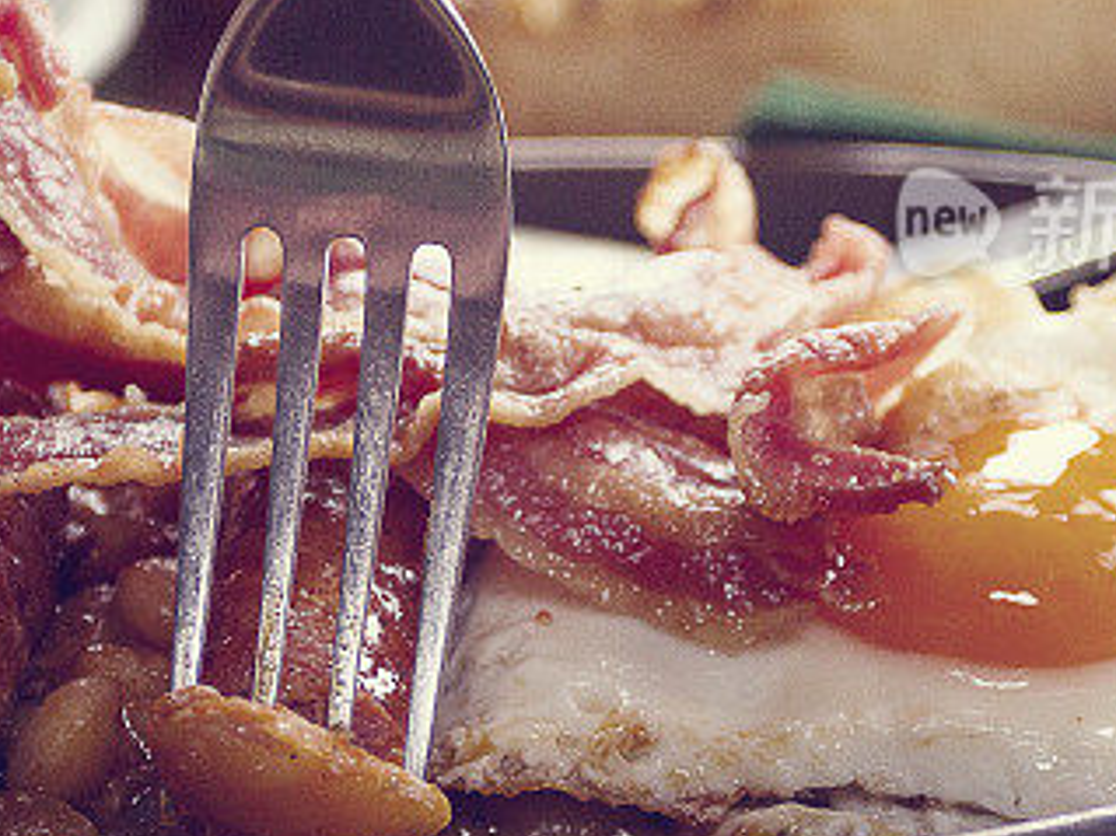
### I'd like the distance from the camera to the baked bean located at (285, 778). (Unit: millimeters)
309 mm

